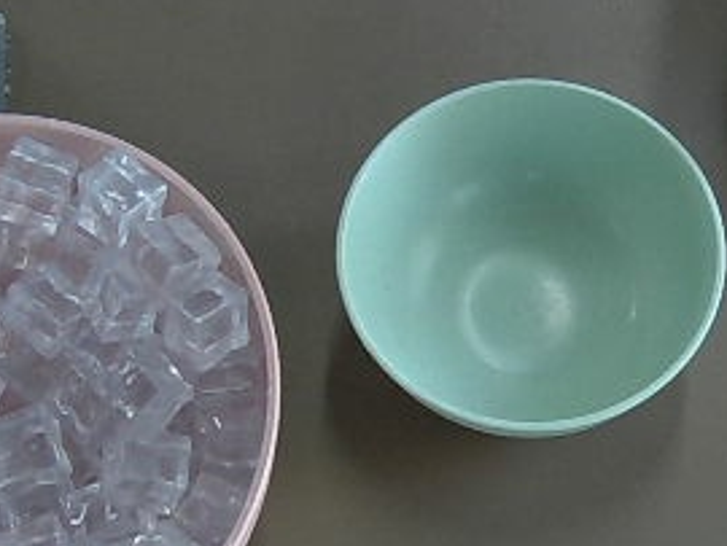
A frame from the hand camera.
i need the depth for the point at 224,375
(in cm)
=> 39.4cm
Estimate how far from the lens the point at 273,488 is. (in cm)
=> 46.3cm
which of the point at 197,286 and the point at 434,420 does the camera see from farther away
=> The point at 434,420
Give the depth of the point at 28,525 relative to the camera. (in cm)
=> 40.8cm
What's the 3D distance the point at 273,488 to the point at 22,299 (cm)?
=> 11.1cm
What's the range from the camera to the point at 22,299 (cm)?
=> 43.5cm
